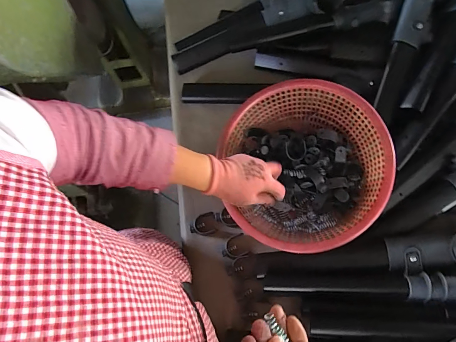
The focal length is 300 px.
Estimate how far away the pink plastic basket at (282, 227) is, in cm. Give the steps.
Edges: (217, 155), (395, 155)
Physical size: about 32.4 cm
Size in pixels = 395 - 217 = 178 px
Distance from the camera = focal length * physical size / size in pixels = 300 * 32.4 / 178 = 54.6 cm
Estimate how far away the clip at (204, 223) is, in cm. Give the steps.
Edges: (190, 225), (218, 224)
Physical size: about 5.4 cm
Size in pixels = sqrt((218 - 190)^2 + (225 - 224)^2) = 28 px
Distance from the camera = focal length * physical size / size in pixels = 300 * 5.4 / 28 = 57.9 cm
